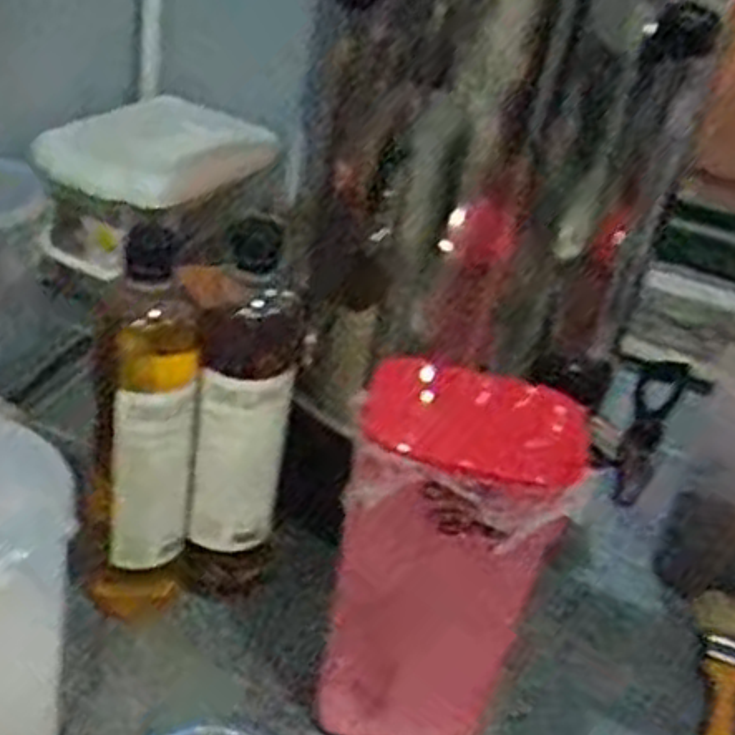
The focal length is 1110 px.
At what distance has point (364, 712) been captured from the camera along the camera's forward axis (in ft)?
2.273

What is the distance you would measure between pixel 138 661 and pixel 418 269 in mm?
335

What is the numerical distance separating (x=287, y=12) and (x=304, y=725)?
2.450 feet

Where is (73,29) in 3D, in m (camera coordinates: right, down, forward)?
(-0.345, -0.397, 1.289)

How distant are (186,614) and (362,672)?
0.487 feet

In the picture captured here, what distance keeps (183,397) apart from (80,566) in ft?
0.591

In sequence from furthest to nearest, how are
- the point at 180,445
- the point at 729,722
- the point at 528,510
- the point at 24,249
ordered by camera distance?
1. the point at 24,249
2. the point at 729,722
3. the point at 180,445
4. the point at 528,510

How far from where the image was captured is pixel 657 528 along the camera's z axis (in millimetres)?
860

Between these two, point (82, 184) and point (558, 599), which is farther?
point (82, 184)

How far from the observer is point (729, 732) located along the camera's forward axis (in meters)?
0.760

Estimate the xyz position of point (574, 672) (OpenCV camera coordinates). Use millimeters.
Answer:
(142, 211, 772)

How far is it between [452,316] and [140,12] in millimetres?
658

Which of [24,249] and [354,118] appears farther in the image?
[24,249]

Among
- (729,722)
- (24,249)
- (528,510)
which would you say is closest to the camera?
(528,510)

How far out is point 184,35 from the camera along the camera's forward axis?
1.283 metres

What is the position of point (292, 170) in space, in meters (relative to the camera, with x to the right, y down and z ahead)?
(-0.055, -0.143, 0.809)

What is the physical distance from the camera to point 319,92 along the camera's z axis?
766mm

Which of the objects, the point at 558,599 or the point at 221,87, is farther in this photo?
the point at 221,87

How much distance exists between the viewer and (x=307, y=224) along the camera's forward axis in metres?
0.820

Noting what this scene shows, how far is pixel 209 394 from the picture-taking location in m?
0.689

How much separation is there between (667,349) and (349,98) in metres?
0.597

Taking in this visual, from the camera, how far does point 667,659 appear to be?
2.640 feet

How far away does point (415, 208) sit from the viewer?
2.452ft
